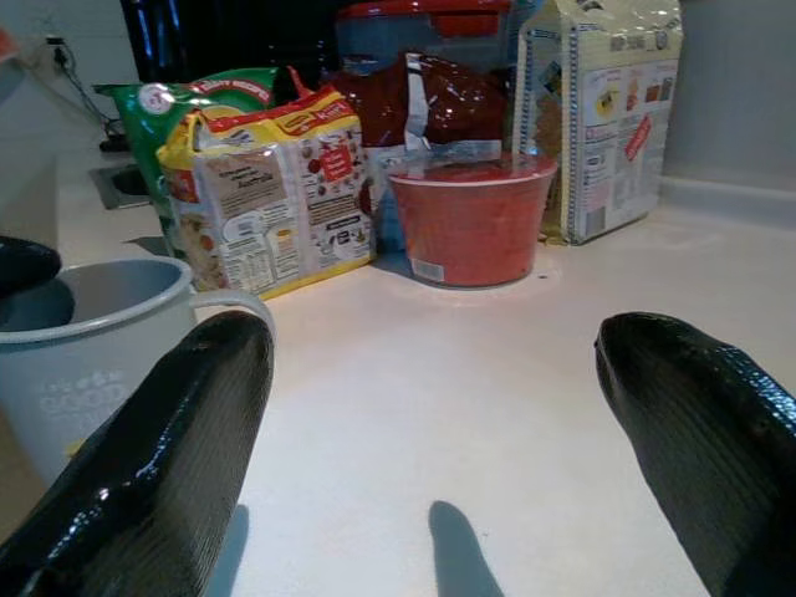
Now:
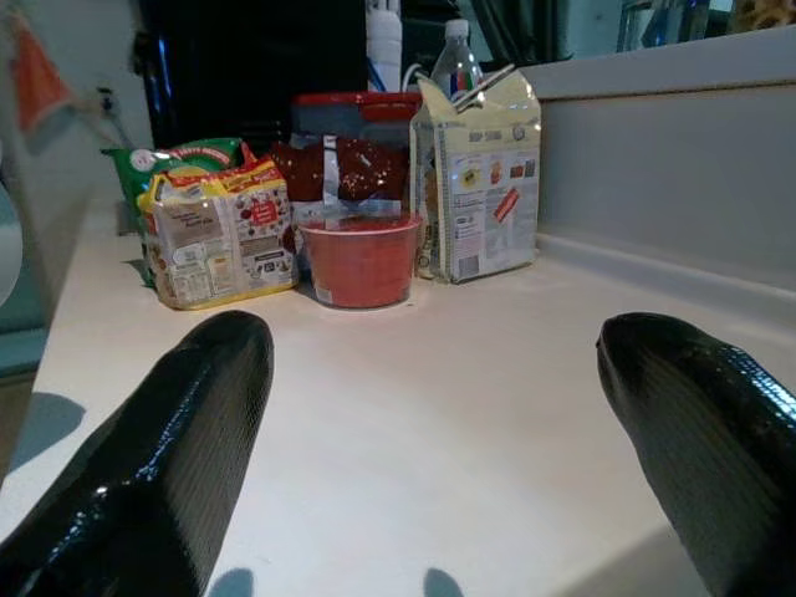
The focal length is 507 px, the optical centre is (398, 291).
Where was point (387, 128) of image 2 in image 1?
[467, 46]
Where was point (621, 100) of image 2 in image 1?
out of view
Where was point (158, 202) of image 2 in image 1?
[198, 153]
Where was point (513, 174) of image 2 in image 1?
[648, 97]
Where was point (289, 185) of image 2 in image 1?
[362, 125]
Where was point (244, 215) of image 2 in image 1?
[312, 168]
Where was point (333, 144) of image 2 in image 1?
[418, 65]
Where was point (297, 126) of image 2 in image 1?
[348, 49]
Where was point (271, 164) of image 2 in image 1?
[337, 96]
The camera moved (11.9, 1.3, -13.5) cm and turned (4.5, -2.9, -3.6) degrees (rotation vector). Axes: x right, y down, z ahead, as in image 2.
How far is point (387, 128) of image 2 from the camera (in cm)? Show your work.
In image 1: (467, 46)
Lens distortion: small
With the camera's turn undone = (467, 46) rotated by (-4.5, 2.9, 3.6) degrees = (504, 97)
Shift in x = 504 - 387 = 117 px
Pixels from centre = 504 - 398 = 106 px
Depth = (focal length * move right - pixels from centre * move ahead) / shift = (507 * 11.9 - 106 * (-13.5)) / 117 = (6033.3 - (-1431)) / 117 = 7464.3 / 117 = 63.8 cm
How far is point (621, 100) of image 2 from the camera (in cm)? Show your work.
In image 1: out of view, so can't triangulate
Depth ≈ 52.0 cm
